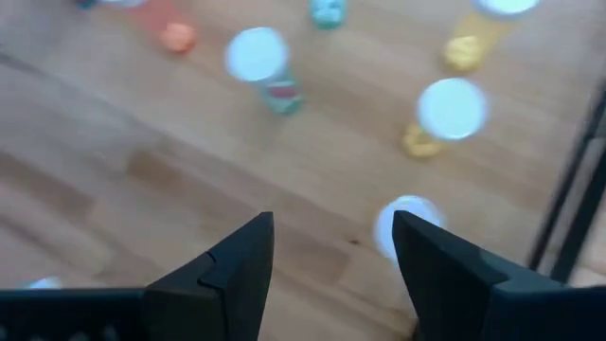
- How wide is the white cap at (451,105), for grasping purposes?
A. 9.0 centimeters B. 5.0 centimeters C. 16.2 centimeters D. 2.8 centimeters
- D. 2.8 centimeters
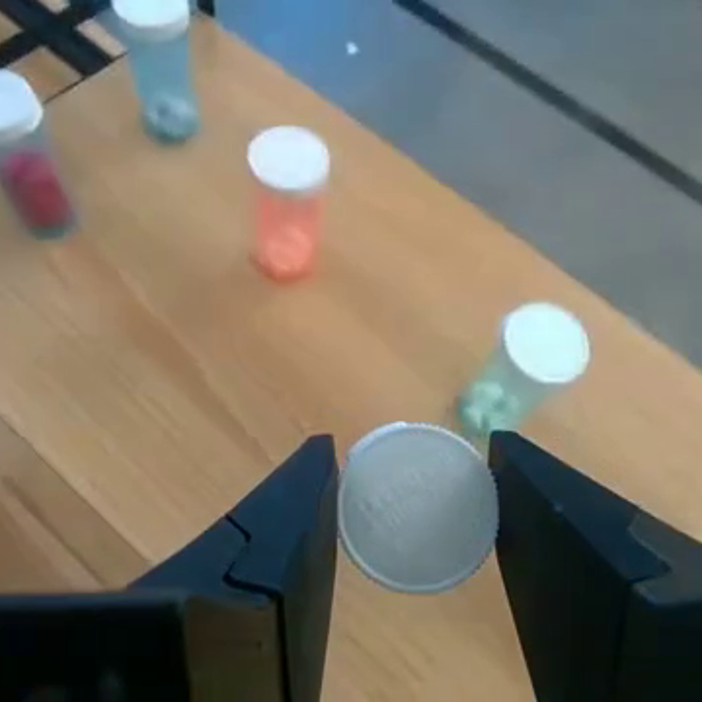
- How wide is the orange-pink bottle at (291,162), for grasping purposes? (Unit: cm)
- 2.2 centimeters
